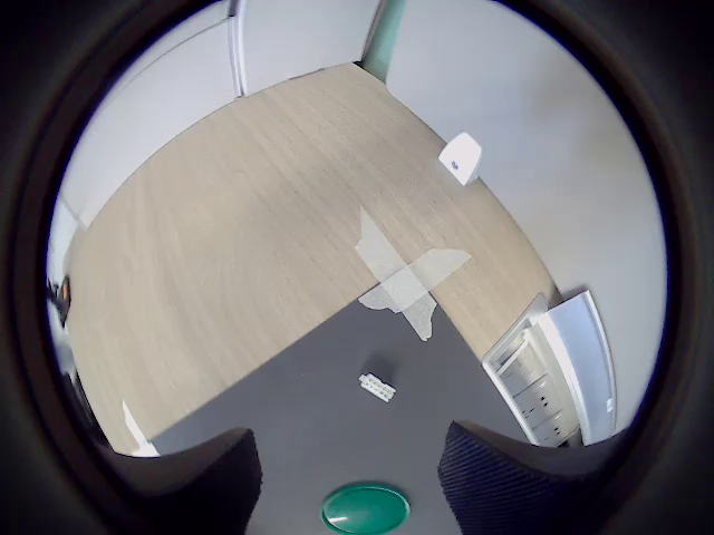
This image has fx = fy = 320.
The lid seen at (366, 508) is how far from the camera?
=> I'd say 8.2 in.
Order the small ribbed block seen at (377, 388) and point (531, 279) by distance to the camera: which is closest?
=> Closer: the small ribbed block seen at (377, 388)
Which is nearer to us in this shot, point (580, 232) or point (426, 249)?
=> point (580, 232)
